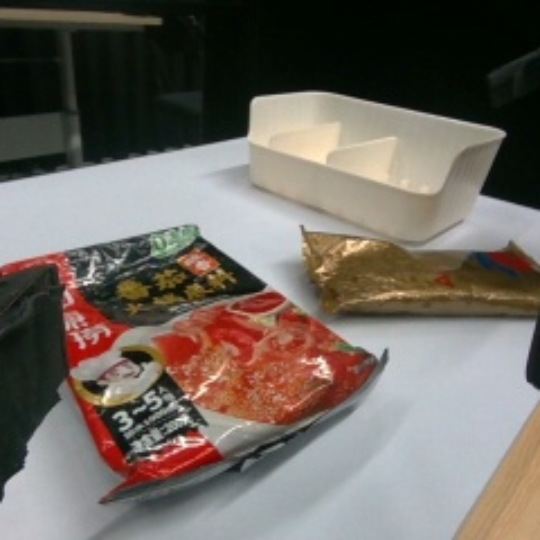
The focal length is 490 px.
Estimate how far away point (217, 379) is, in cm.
21.0
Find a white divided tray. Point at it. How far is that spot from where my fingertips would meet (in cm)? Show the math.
Where the fingertips would meet: at (293, 303), depth ~ 11.4 cm
White divided tray: at (383, 163), depth ~ 53.9 cm
Ahead = object depth - fingertip depth = 53.9 - 11.4 = 42.5 cm
Right of the fingertips ~ 13.5 cm
Down from the fingertips ~ -12.6 cm
Total distance = sqrt(ahead**2 + right**2 + down**2) = sqrt(42.5**2 + 13.5**2 + (-12.6)**2) = 46.3 cm
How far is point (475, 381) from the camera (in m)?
0.286
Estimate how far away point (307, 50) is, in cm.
126.4
